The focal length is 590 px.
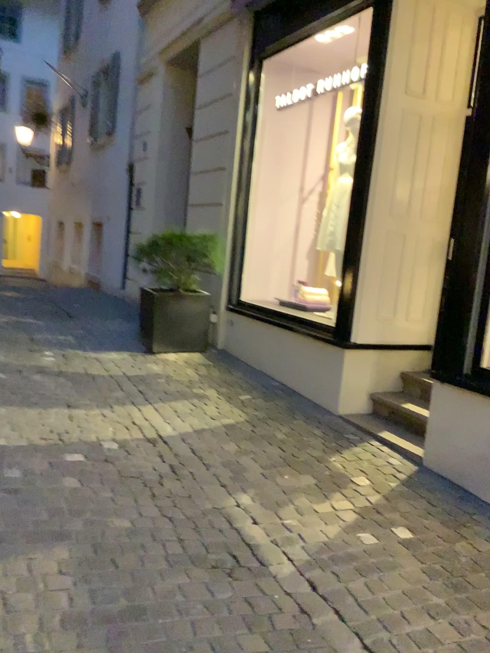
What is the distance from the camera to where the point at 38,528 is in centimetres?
240

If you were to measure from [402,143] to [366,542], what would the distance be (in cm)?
294

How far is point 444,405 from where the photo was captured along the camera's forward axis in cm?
348

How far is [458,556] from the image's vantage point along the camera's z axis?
2.67 meters

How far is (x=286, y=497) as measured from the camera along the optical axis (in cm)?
309

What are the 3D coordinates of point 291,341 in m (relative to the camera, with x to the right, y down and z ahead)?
(0.39, 0.13, 4.94)

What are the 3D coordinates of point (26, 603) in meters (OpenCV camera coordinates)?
(-0.72, 0.91, 1.95)

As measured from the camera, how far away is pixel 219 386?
16.4 feet

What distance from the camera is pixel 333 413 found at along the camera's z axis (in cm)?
446

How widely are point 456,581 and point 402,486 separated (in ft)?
2.79

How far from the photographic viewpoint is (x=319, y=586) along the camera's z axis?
2.38 meters

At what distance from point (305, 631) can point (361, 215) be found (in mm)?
2977

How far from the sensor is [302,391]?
15.5 ft

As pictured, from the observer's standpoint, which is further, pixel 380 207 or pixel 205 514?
pixel 380 207

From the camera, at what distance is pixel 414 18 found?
167 inches

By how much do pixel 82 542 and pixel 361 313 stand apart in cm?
276

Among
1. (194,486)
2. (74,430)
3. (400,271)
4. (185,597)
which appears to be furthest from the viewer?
(400,271)

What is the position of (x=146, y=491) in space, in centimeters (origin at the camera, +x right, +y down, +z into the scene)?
(-49, 82, 293)

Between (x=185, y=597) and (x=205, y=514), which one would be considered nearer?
(x=185, y=597)

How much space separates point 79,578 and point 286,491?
1298 millimetres

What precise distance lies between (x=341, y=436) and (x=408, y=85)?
8.54ft

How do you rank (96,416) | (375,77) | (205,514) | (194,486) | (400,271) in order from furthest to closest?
(400,271) → (375,77) → (96,416) → (194,486) → (205,514)
